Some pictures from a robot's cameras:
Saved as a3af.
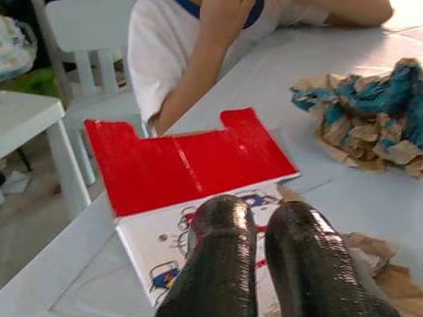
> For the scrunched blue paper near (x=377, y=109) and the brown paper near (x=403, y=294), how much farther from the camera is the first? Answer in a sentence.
Relative to the camera, the scrunched blue paper near (x=377, y=109) is deeper than the brown paper near (x=403, y=294) by 90 mm.
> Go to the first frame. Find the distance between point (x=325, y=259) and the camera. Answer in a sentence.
As far as I can tell, point (x=325, y=259) is 70 mm from the camera.
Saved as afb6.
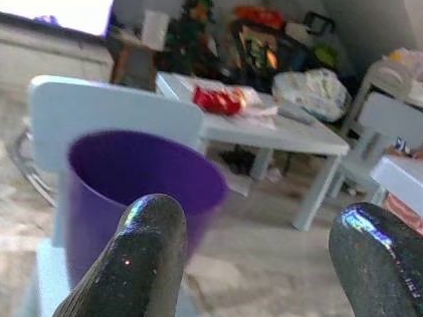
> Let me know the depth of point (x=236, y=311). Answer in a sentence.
As far as I can tell, point (x=236, y=311) is 1217 mm from the camera.
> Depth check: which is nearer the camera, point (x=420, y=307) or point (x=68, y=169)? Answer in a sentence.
In the depth comparison of point (x=420, y=307) and point (x=68, y=169), the closer one is point (x=420, y=307).
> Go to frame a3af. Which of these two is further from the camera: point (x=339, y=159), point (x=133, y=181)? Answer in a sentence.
Between point (x=339, y=159) and point (x=133, y=181), the object deeper in the scene is point (x=339, y=159).
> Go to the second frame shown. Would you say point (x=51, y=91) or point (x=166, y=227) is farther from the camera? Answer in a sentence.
From the camera's viewpoint, the farther of point (x=51, y=91) and point (x=166, y=227) is point (x=51, y=91).
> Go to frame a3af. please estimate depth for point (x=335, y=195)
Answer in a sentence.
In camera coordinates, point (x=335, y=195) has a depth of 218 mm.
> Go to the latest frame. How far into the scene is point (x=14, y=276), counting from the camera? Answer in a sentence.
The camera sees point (x=14, y=276) at a depth of 1100 mm.
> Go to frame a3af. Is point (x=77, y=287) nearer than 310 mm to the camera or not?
Yep
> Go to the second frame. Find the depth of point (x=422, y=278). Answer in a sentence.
Point (x=422, y=278) has a depth from the camera of 64 mm.
